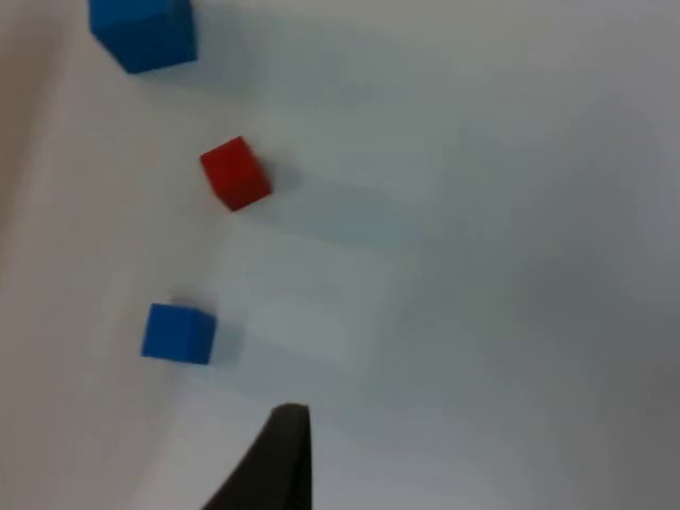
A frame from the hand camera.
Need depth of the large blue block near <143, 32> from the camera.
40 centimeters.

how far the large blue block near <143, 32> from the surface at <430, 79>
18 centimeters.

Distance of the surface at <276, 49> from the lens?
43 centimeters.

From the viewpoint of this shot, is the surface at <430, 79> under 20 centimeters away? Write 1 for yes and 0 for no.
0

How far does the surface at <67, 355> sit from the surface at <369, 397>?
19 centimeters.

Tell me the distance from the camera to the surface at <431, 52>.
41 centimeters.

Now find how far the surface at <431, 52> is from the surface at <276, 49>.
10 centimeters.

Where along the depth axis is the surface at <56, 245>, counting from the camera?
42 centimeters.

